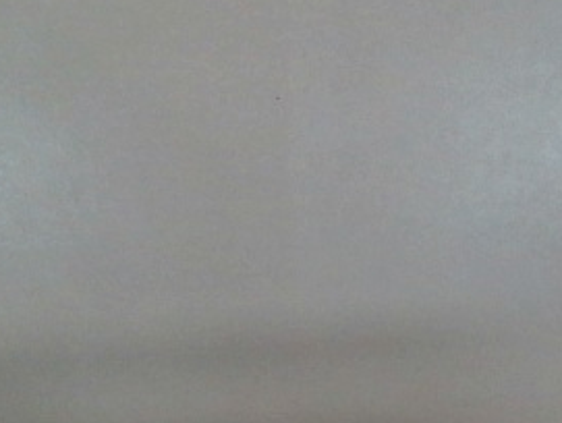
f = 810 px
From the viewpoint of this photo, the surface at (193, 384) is 65.2 centimetres away.
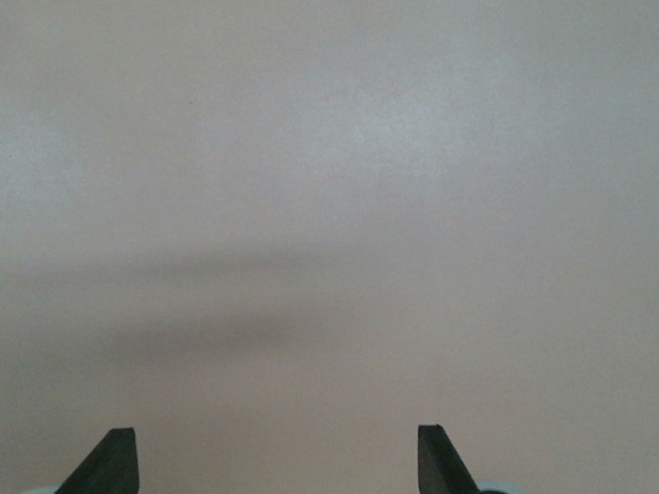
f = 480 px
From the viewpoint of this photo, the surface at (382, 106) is 59.6 centimetres away.
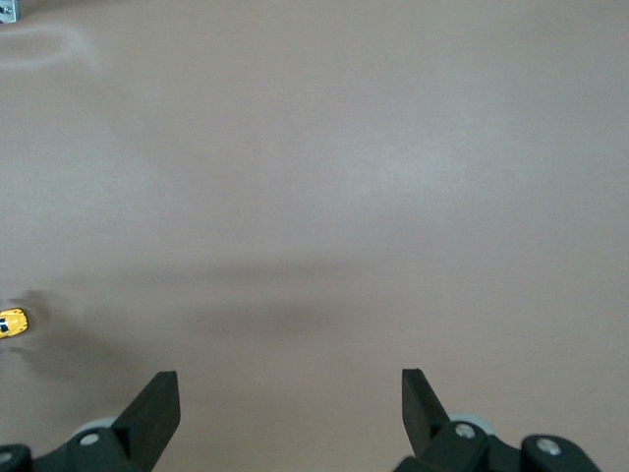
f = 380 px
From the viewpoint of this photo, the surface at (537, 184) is 58.8 centimetres away.
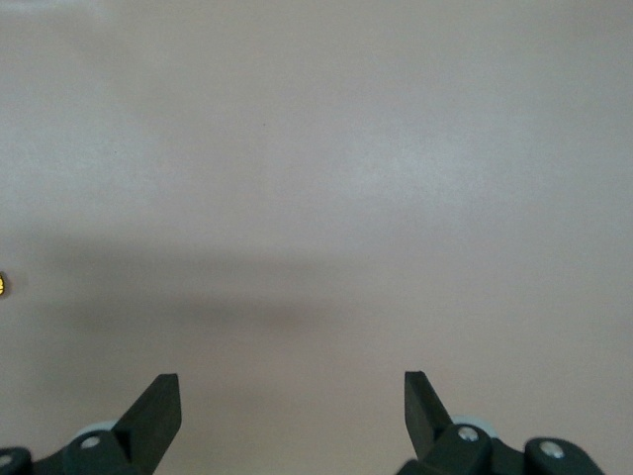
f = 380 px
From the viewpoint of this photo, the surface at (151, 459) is 12.3 centimetres away.
